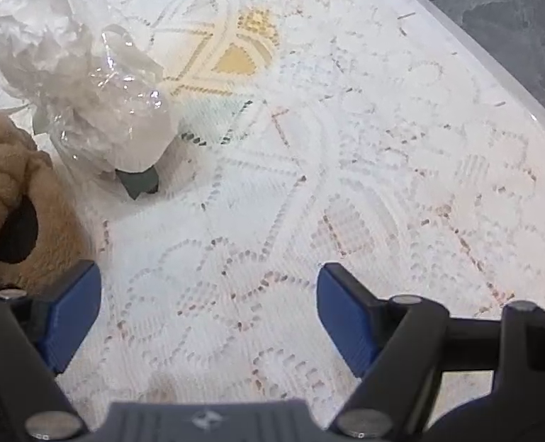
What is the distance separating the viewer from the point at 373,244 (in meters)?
0.210

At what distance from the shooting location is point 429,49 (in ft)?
0.909

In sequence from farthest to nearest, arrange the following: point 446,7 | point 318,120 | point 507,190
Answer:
point 446,7, point 318,120, point 507,190

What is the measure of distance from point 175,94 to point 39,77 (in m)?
0.099

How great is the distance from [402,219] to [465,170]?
0.128 ft

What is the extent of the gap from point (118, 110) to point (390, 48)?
0.157 metres

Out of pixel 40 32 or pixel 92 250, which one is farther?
pixel 92 250

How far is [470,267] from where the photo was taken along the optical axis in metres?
0.197

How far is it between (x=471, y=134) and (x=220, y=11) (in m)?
0.186

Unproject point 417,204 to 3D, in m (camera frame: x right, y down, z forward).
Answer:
(0.061, -0.006, 0.218)

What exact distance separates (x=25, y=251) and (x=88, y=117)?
0.206 feet

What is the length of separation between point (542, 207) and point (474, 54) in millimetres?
110

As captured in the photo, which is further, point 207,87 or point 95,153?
point 207,87

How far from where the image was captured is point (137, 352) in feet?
0.640

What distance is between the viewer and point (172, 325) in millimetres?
200

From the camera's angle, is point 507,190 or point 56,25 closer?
point 56,25

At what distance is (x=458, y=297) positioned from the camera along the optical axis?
0.190 meters

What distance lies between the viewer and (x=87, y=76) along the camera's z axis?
203 millimetres

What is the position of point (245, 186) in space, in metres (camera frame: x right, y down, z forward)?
(-0.012, -0.015, 0.237)

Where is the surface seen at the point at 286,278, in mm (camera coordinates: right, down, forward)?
(6, 22, 206)

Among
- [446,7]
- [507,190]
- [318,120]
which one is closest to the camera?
[507,190]

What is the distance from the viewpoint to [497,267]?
0.636 ft

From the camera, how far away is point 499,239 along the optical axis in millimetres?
201
